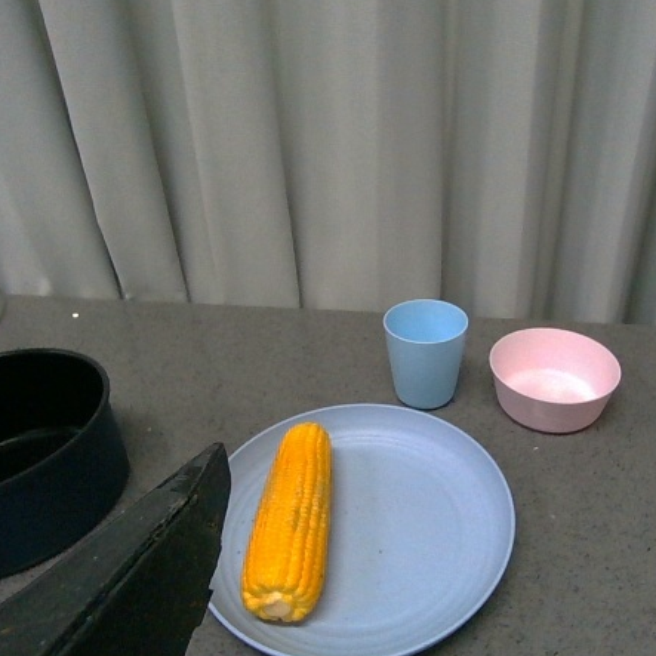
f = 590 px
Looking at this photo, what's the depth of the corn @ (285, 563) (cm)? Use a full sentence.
Relative to the camera, the corn @ (285, 563) sits at a depth of 35.8 centimeters.

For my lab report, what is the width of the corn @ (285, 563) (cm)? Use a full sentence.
Width-wise, the corn @ (285, 563) comes in at 4.8 centimeters.

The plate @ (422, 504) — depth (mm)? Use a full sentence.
Seen from the camera, the plate @ (422, 504) lies at a depth of 453 millimeters.

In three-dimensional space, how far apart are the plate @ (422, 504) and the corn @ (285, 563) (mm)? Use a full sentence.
Measured in 3D, the distance from the plate @ (422, 504) to the corn @ (285, 563) is 128 millimeters.

